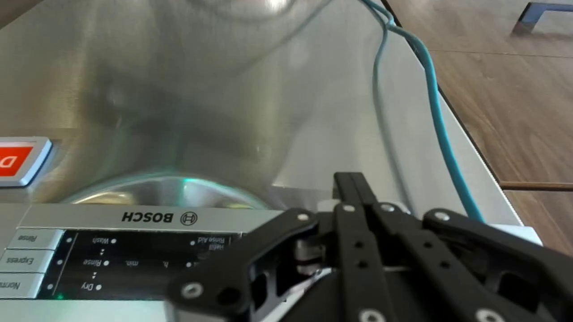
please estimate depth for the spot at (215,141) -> 32.3 cm, roughly.
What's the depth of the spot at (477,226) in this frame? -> Close to 11.3 cm.
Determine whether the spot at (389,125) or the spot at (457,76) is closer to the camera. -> The closer one is the spot at (389,125).
